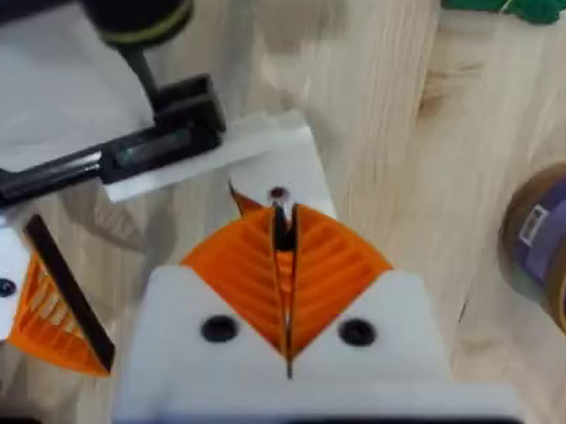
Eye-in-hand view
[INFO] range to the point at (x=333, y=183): 42 centimeters.
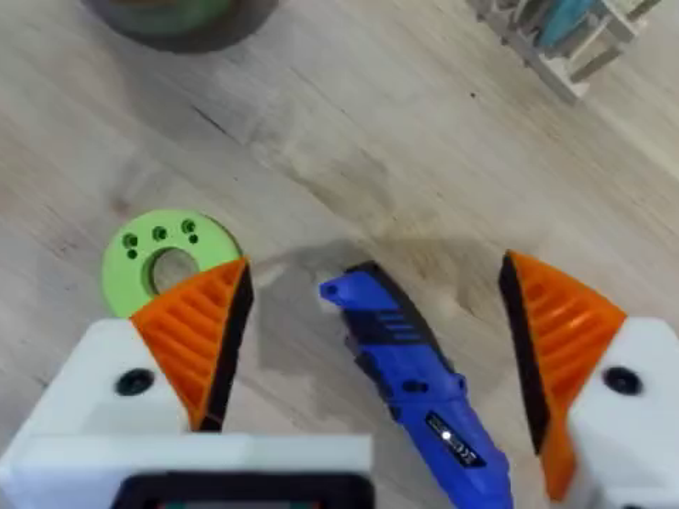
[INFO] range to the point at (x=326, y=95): 38 centimeters.
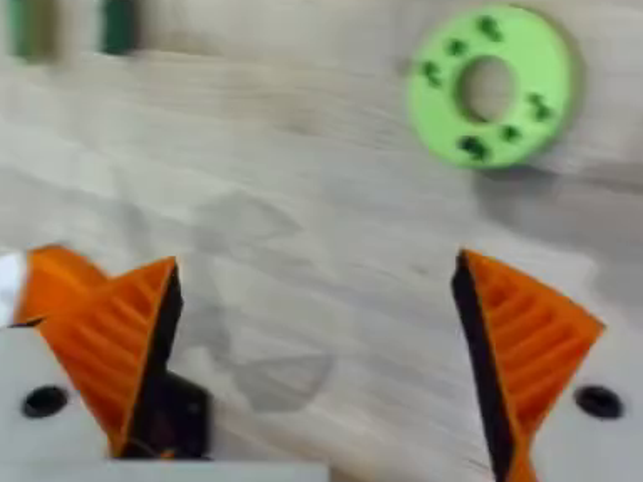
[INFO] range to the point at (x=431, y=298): 41 centimeters.
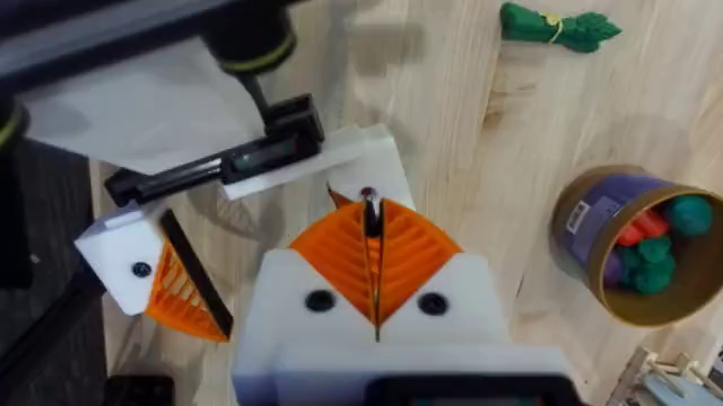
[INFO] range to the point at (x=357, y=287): 13 centimeters.
